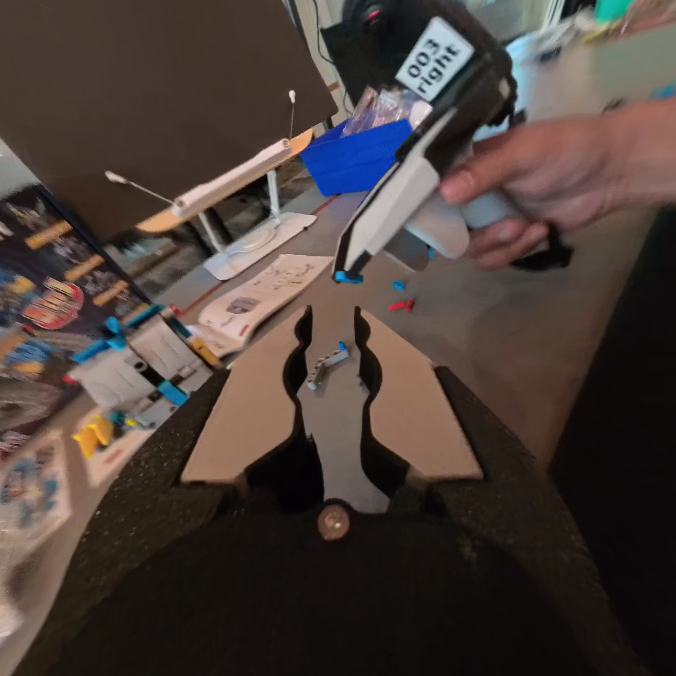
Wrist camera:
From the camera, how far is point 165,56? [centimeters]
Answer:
39.5
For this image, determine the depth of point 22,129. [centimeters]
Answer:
35.0
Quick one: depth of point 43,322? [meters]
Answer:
0.351
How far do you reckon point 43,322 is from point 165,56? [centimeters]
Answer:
39.4
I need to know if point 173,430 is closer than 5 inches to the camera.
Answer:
Yep.
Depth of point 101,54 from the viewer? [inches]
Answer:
14.6
